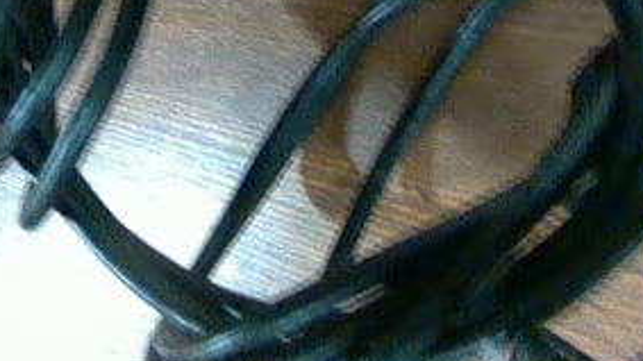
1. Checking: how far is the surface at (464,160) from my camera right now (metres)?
0.178 m
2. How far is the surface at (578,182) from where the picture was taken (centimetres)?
13.3 cm
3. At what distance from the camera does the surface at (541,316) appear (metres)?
0.137 m
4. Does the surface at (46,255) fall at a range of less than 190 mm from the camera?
No
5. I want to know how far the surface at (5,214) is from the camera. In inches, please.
10.9 in
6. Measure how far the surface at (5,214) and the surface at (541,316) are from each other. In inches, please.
8.4 in
